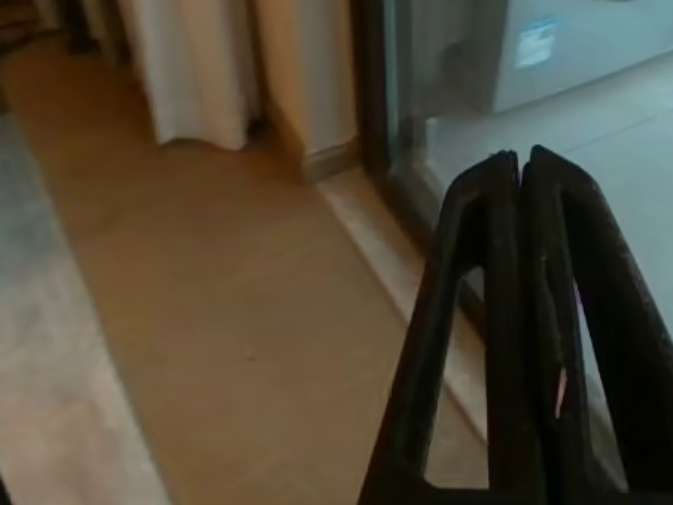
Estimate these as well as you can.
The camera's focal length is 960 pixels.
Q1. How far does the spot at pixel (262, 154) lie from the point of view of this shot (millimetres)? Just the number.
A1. 1740

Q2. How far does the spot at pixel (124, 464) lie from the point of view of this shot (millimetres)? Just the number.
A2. 1343

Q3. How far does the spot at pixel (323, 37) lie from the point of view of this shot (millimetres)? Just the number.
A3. 1497

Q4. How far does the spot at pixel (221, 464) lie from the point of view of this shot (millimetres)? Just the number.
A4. 1337

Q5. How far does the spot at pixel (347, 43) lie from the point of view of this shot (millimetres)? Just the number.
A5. 1524

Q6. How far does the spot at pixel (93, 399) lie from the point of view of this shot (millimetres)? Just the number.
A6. 1413

